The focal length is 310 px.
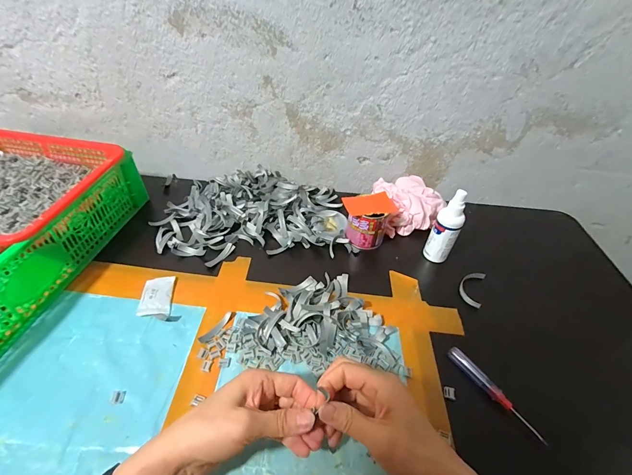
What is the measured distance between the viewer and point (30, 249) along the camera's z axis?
387mm

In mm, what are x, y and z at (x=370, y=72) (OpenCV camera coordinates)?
(89, -267, 503)

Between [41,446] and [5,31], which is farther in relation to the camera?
[5,31]

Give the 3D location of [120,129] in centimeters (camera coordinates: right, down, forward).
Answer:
(-37.8, -20.9, 60.3)

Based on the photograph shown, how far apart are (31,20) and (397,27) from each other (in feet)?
1.88

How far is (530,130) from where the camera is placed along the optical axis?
1.803 ft

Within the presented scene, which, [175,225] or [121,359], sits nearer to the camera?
[121,359]

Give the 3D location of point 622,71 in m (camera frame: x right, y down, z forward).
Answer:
(0.471, -0.255, 0.478)

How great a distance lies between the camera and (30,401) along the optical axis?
333 millimetres

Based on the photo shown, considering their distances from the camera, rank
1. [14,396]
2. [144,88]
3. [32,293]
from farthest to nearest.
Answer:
[144,88], [32,293], [14,396]

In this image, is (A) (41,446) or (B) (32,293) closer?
(A) (41,446)

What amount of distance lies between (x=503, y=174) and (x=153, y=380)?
0.67 m

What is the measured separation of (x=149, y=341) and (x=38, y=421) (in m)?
0.12

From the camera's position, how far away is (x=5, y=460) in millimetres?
293

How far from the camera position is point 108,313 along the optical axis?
0.41 m

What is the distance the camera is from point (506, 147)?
57.2 cm

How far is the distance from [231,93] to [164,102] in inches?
5.06

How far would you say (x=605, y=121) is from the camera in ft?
1.73

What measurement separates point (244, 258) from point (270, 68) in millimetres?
315

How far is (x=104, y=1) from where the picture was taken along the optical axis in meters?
0.47

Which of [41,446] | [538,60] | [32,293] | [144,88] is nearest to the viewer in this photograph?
[41,446]

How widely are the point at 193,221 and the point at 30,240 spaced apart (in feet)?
0.72

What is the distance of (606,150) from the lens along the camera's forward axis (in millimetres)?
562
